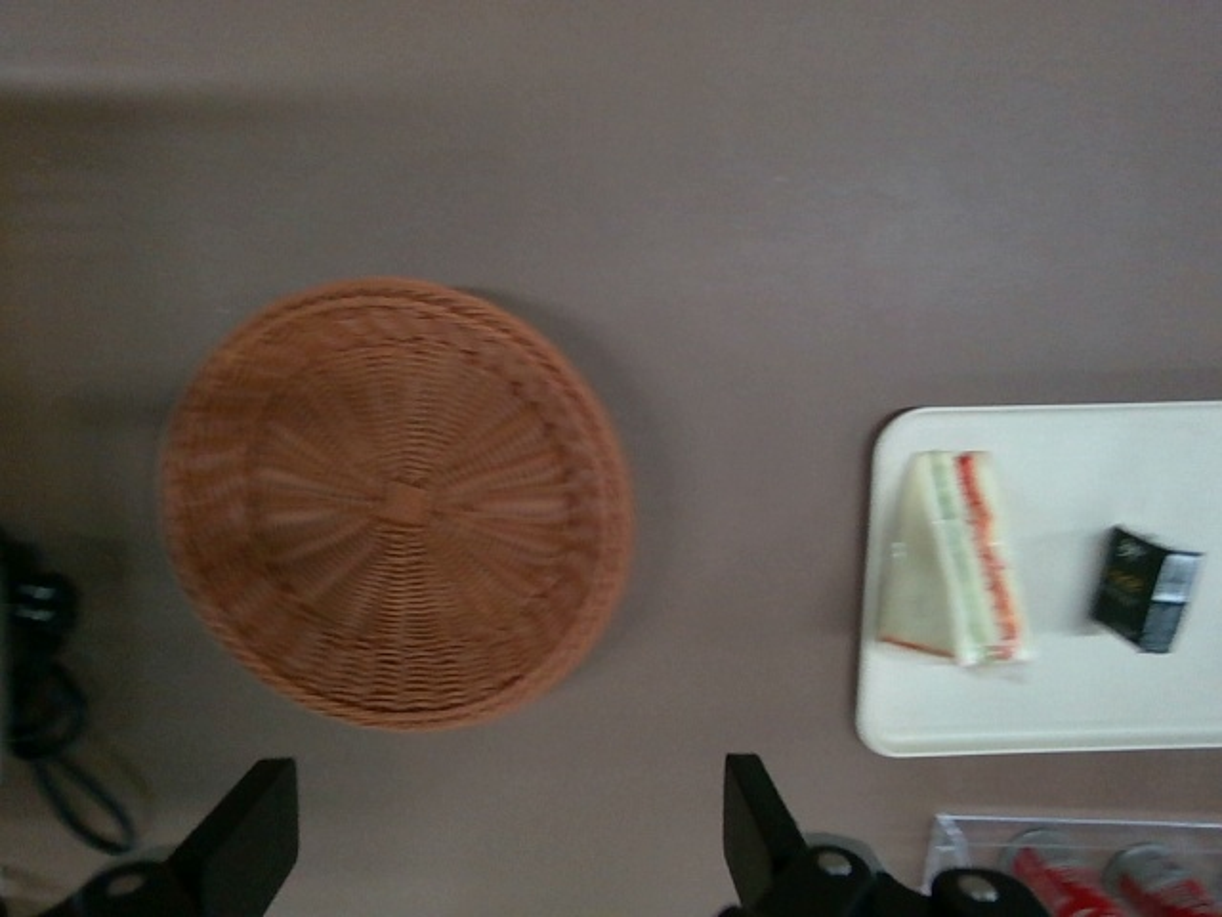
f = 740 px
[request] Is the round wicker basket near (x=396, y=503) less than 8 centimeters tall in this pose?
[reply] yes
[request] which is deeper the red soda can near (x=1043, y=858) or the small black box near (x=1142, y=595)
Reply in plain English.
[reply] It would be the red soda can.
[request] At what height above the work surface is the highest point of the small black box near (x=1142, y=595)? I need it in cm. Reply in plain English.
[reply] It reaches 6.3 centimeters.
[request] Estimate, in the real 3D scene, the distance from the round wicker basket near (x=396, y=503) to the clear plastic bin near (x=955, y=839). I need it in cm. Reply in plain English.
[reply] approx 49.9 centimeters
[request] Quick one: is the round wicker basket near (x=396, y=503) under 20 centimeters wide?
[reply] no
